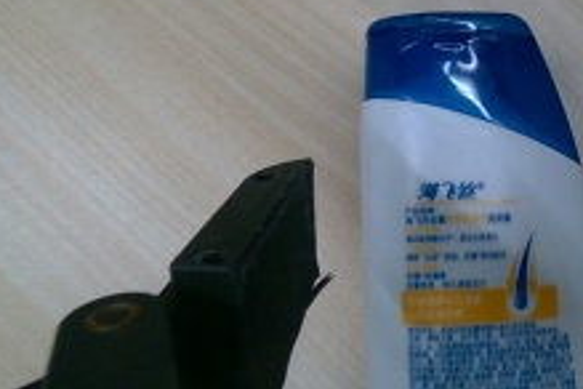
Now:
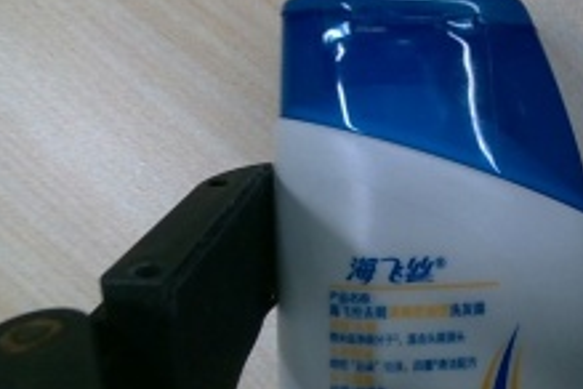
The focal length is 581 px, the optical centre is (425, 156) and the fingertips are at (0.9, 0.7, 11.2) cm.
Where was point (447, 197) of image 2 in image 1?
[483, 143]
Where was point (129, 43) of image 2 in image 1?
[240, 66]
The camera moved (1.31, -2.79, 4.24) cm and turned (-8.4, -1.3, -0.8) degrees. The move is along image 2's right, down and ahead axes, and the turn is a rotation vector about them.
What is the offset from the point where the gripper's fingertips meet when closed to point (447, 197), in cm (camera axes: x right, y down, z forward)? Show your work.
In image 1: (483, 143)
Lens distortion: small
Without the rotation = (483, 143) rotated by (8.4, 1.3, 0.8) degrees = (498, 58)
Parallax in y = 58 - 197 = -139 px
Pixels from centre = 58 - 156 = -98 px
Depth = (focal length * move down - pixels from centre * move ahead) / parallax = (581 * (-2.79) - (-98) * 4.24) / (-139) = (-1620.99 - (-415.52)) / (-139) = -1205.47 / (-139) = 8.7 cm
Right of the camera = (x - centre x) * depth / focal length = (447 - 425) * 8.7 / 581 = 0.3 cm
Down from the camera = (y - centre y) * depth / focal length = (197 - 156) * 8.7 / 581 = 0.6 cm
Offset = (right, down, depth) - fingertips = (0.3, 0.6, 8.7) - (0.9, 0.7, 11.2) = (-0.6, -0.1, -2.5) cm
Between the fingers? yes
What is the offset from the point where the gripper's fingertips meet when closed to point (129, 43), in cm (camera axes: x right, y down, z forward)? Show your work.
In image 1: (240, 66)
Lens distortion: small
Without the rotation = (240, 66) rotated by (8.4, 1.3, 0.8) degrees = (250, -26)
Parallax in x = 250 - 129 = 121 px
Pixels from centre = 250 - 425 = -175 px
Depth = (focal length * move right - pixels from centre * move ahead) / parallax = (581 * 1.31 - (-175) * 4.24) / 121 = (761.11 - (-742)) / 121 = 1503.11 / 121 = 12.4 cm
Right of the camera = (x - centre x) * depth / focal length = (129 - 425) * 12.4 / 581 = -6.3 cm
Down from the camera = (y - centre y) * depth / focal length = (43 - 156) * 12.4 / 581 = -2.4 cm
Offset = (right, down, depth) - fingertips = (-6.3, -2.4, 12.4) - (0.9, 0.7, 11.2) = (-7.2, -3.1, 1.2) cm
Between the fingers? no
